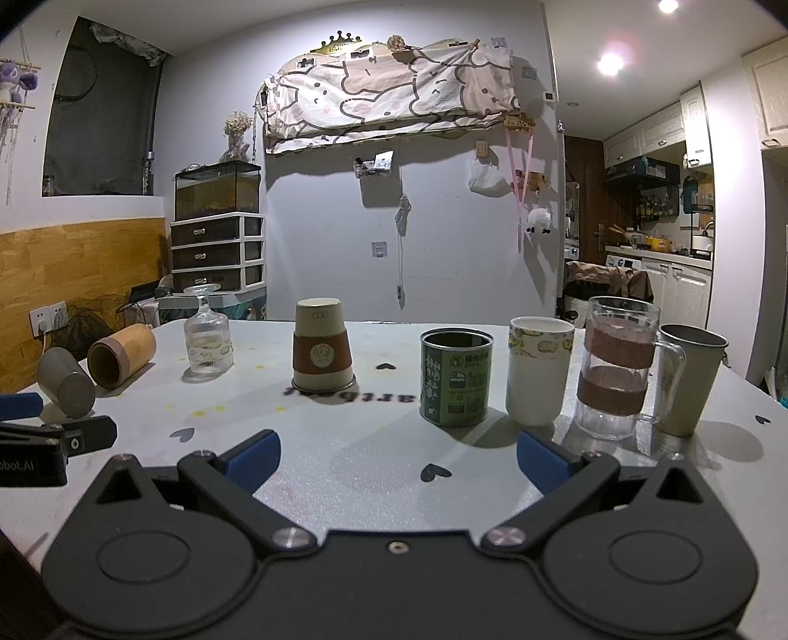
1. Rotate the picture so its right edge becomes the top. Is the white cup seen at x=540, y=370 now above or below the metal cup seen at x=690, y=379?
Below.
2. If the robot clears objects from right to left in the image, which does it pick first, the metal cup seen at x=690, y=379 or the white cup seen at x=540, y=370?
The metal cup.
